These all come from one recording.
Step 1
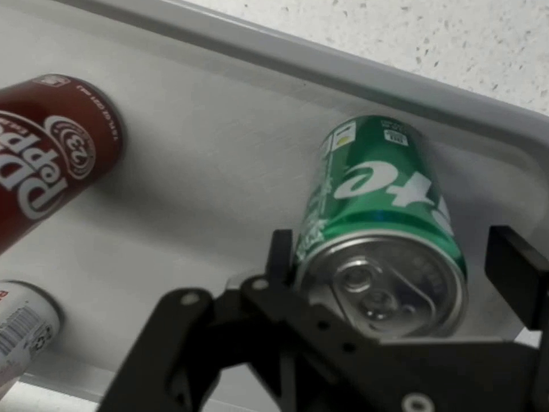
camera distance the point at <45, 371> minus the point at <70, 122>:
13.1 cm
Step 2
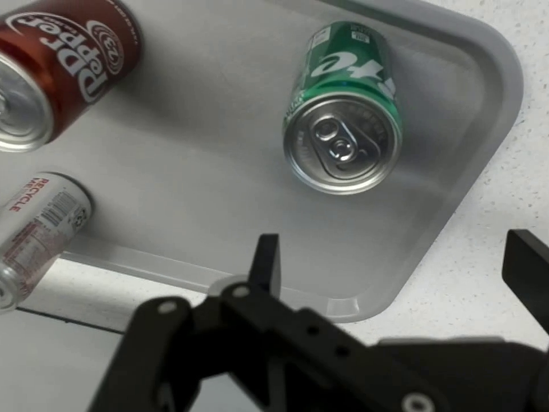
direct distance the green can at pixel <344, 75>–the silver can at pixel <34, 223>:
24.9 cm
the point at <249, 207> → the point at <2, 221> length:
17.0 cm
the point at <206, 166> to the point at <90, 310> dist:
25.4 cm
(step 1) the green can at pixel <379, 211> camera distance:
12.8 cm
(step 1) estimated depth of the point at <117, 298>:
28.7 cm
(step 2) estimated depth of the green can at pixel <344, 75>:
17.1 cm
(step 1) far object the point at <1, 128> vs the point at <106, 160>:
the point at <106, 160>
